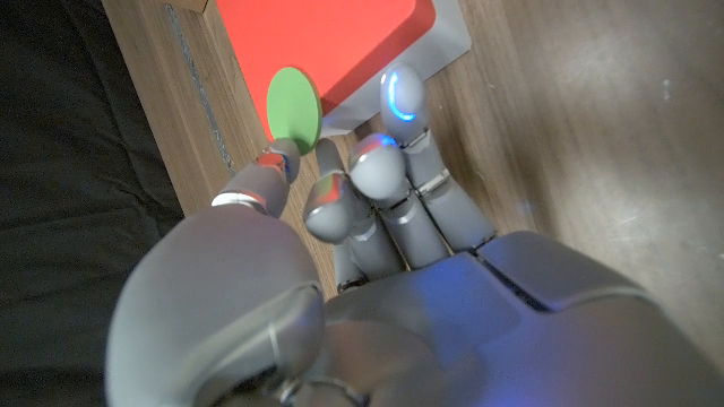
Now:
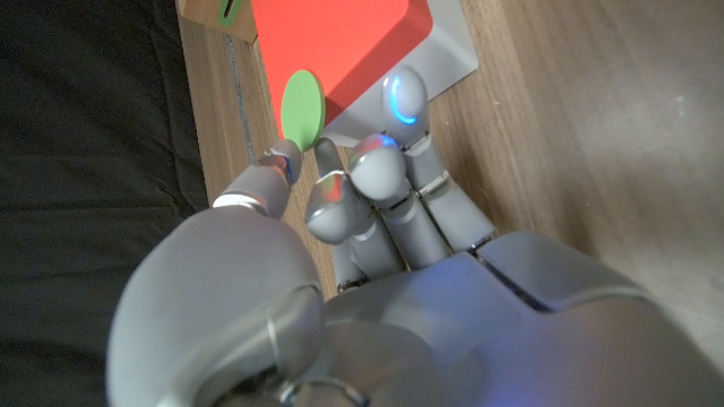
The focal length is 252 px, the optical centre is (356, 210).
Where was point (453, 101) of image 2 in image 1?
[445, 83]
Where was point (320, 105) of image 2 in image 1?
[316, 107]
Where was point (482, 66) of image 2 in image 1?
[475, 46]
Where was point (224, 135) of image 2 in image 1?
[183, 121]
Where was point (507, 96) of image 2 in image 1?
[501, 79]
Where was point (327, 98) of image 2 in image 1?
[323, 99]
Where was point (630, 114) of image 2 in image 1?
[621, 98]
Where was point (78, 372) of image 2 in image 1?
[71, 392]
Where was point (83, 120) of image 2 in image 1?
[1, 120]
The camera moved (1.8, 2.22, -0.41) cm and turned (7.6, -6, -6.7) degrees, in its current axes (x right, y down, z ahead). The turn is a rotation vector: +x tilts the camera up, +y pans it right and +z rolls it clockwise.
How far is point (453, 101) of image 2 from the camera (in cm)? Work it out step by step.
Same point in image 1: (445, 83)
Lens distortion: small, but non-square pixels can throw off triangulation
Depth ≈ 17.1 cm
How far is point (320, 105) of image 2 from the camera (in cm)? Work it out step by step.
Same point in image 1: (316, 107)
Lens distortion: small, but non-square pixels can throw off triangulation
Depth ≈ 13.5 cm
